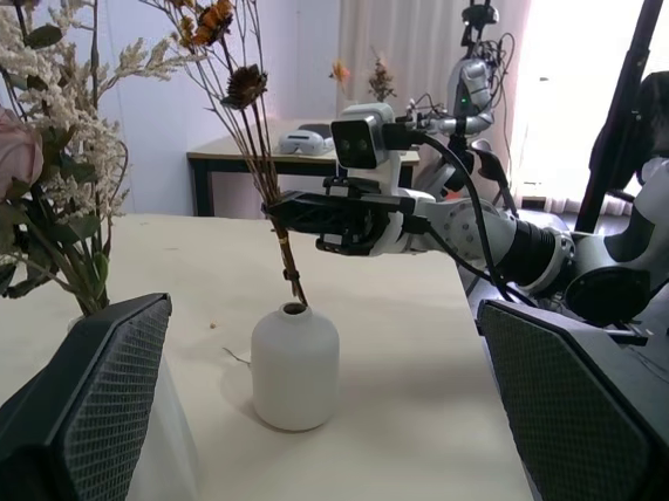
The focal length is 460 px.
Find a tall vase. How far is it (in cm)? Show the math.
Pixel: (295, 340)
Edge pixels: (292, 430), (296, 304)
Size in pixels = sqrt((296 - 292)^2 + (430 - 304)^2) = 126 px
Real size ≈ 10.3 cm
Depth = focal length * real size / size in pixels = 460 * 10.3 / 126 = 37.6 cm
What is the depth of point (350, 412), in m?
0.41
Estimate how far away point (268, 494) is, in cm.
32.6
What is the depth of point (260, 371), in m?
0.37
